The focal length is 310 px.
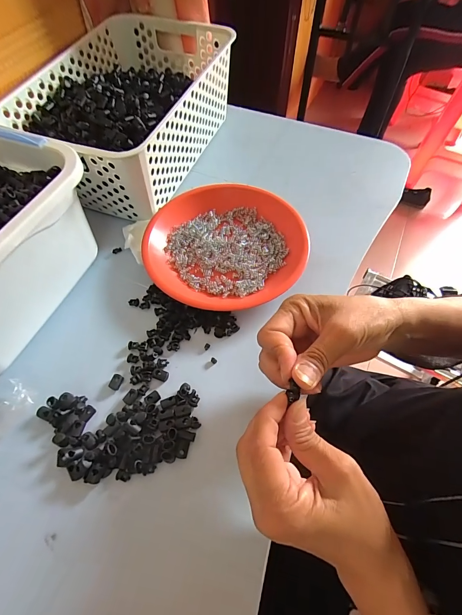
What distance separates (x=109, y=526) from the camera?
245 millimetres

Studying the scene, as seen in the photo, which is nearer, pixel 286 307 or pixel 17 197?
pixel 286 307

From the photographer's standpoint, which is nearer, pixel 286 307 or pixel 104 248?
pixel 286 307

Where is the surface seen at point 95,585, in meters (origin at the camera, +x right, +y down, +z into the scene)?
(-0.102, 0.210, 0.225)

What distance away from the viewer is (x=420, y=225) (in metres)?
1.345

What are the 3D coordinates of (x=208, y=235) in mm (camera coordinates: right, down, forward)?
(-29, -92, 410)

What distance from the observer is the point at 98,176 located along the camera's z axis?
1.215ft

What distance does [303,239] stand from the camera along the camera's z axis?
1.243ft

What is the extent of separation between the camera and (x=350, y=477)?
19.3 centimetres

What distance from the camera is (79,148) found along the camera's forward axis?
0.332m

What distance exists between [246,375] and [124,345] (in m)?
0.135

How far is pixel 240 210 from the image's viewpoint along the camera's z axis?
43.0cm

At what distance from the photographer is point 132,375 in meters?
0.314

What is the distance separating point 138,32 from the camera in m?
0.504

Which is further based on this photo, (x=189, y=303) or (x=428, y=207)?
(x=428, y=207)

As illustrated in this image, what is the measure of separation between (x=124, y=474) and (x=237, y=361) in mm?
145

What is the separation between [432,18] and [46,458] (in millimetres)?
1601

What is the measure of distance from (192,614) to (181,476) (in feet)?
0.304

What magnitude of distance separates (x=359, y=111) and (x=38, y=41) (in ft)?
5.885

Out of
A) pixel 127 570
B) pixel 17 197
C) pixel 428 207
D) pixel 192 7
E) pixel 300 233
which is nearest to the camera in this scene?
pixel 127 570

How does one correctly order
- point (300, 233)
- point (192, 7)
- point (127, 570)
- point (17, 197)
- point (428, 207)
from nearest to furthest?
point (127, 570) → point (17, 197) → point (300, 233) → point (192, 7) → point (428, 207)

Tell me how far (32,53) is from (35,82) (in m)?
0.043

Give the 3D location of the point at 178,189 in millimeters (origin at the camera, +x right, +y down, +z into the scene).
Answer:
(-76, -170, 463)
